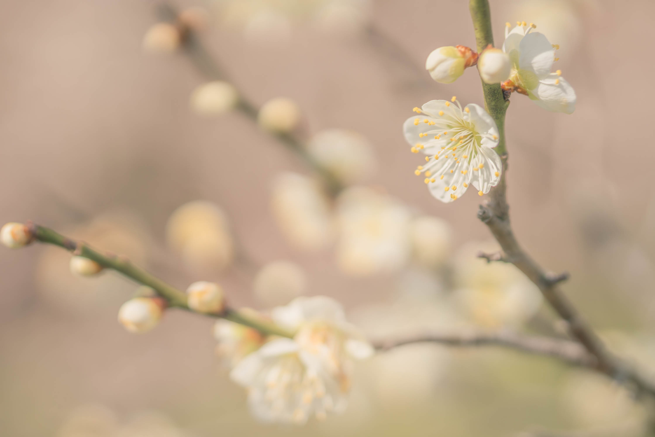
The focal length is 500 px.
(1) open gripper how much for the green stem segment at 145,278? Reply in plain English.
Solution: Around 0.1 in across.
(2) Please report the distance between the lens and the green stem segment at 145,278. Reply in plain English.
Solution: The depth is 4.6 in.
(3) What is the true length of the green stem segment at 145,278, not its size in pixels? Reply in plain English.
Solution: I'd guess 2.6 in.
